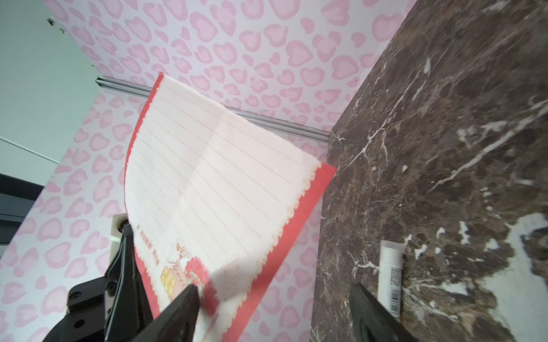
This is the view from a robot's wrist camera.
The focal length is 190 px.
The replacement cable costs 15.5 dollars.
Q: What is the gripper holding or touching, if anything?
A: a lined paper pad with red edges
Q: Taking 3 inches as the threshold, is the spot at pixel (474, 151) beyond it from the camera? (yes/no)
A: Yes
Q: Let me know the depth of the spot at pixel (143, 137).
A: Approximately 6.3 inches
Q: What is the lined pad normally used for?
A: writing notes
Q: For the spot at pixel (458, 266) and the spot at pixel (188, 248), which is farther from the camera?
A: The spot at pixel (458, 266)
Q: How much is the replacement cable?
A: The replacement cable costs 15.5 dollars.
Q: I need to know: is the white glue stick at (391, 278) nearer the camera than the spot at pixel (500, 217) is? (yes/no)
A: No
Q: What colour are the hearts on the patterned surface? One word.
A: Pink
